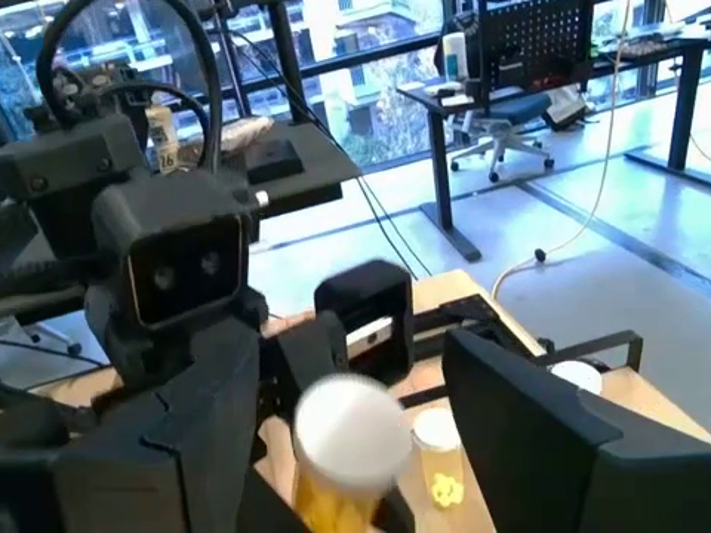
Question: Estimate the camera's range to the white cap at pixel (351, 430).
(A) 1.9 in
(B) 4.0 in
Answer: B

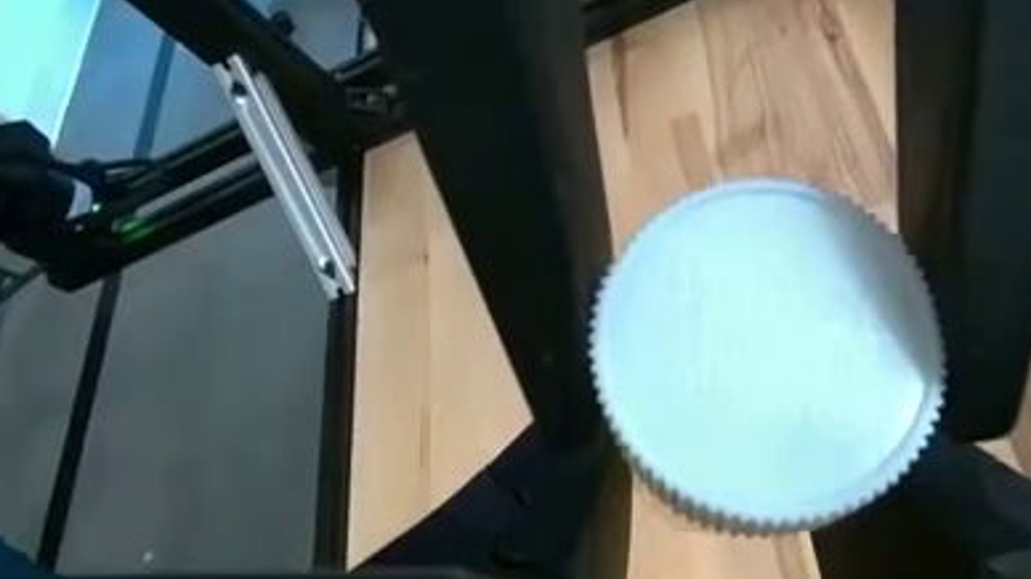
Question: Estimate the camera's range to the white cap at pixel (766, 328).
(A) 2.6 in
(B) 5.5 in
Answer: A

